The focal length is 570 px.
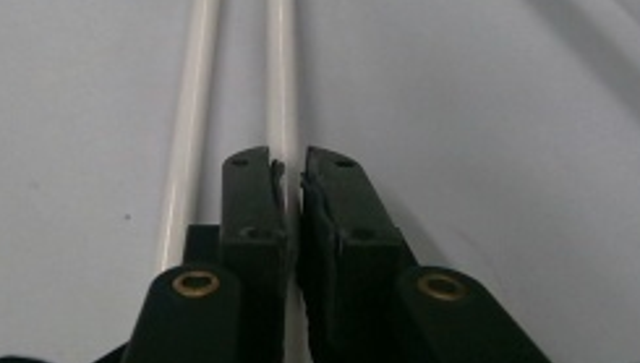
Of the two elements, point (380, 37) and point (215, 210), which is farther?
point (380, 37)

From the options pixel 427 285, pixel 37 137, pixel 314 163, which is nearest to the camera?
pixel 427 285

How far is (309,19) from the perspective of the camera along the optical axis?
132mm

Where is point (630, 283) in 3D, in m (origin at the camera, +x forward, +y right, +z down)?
(0.122, 0.059, 0.020)

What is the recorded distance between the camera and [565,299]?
0.120 meters

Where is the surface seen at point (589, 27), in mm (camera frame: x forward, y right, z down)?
(137, 60, -35)

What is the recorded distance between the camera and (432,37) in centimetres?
13.3

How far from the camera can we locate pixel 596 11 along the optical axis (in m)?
0.138

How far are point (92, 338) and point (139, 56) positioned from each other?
63 millimetres

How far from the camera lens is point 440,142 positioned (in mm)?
127

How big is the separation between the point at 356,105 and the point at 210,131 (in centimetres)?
3.3

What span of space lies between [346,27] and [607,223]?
0.068 m

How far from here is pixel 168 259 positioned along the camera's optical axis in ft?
0.369

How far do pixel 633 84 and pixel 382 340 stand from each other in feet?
0.307

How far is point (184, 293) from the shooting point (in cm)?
6.4

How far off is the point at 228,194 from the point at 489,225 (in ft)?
0.202

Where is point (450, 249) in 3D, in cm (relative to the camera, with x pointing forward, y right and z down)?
(12.1, 2.6, 1.4)

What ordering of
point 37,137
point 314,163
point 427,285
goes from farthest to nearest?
point 37,137 → point 314,163 → point 427,285

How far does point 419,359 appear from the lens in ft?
0.203

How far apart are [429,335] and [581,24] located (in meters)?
0.103

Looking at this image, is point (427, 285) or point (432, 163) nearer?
point (427, 285)

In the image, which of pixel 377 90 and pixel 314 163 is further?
pixel 377 90

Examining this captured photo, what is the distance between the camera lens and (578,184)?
0.416ft
